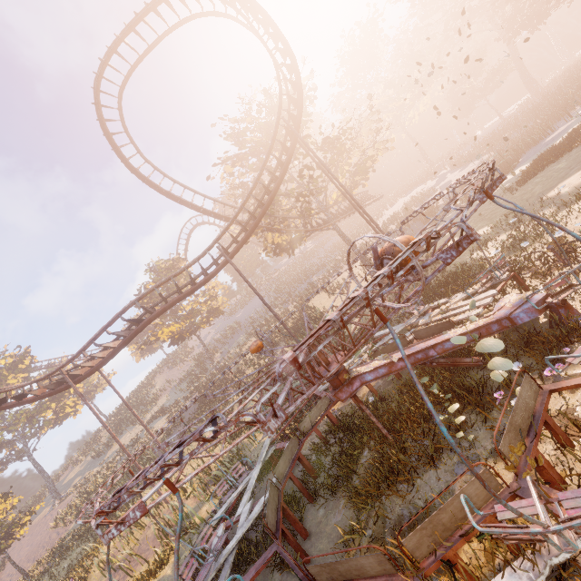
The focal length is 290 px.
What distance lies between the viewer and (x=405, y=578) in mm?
3586

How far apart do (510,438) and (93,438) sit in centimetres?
6485

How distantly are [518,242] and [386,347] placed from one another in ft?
24.0

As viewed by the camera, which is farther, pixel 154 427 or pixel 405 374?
pixel 154 427

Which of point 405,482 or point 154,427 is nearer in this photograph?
point 405,482

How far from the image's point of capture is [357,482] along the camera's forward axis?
7512 millimetres

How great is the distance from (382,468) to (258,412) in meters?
5.38

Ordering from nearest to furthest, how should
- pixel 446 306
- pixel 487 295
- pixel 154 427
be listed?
pixel 487 295
pixel 446 306
pixel 154 427

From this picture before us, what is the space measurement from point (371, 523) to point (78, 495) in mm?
38876

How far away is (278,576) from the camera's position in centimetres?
712

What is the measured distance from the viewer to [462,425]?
6.21m

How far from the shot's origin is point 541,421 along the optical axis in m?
4.27

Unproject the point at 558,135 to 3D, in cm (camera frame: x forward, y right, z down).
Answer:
(2234, 2063, -1191)

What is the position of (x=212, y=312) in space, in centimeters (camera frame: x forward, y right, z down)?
(3619, -967, 277)

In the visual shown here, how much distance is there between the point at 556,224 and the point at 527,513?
2.98m

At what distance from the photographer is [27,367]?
40.5 m

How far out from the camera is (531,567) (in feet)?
9.68

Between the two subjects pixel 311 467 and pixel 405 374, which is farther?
pixel 405 374

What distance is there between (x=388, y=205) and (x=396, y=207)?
16.6 feet

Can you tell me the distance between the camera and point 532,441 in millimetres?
4078

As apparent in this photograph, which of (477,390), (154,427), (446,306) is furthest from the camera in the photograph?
(154,427)

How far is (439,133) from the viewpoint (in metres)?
69.2

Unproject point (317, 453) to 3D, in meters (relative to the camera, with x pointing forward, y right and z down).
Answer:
(9.54, 0.88, 5.35)
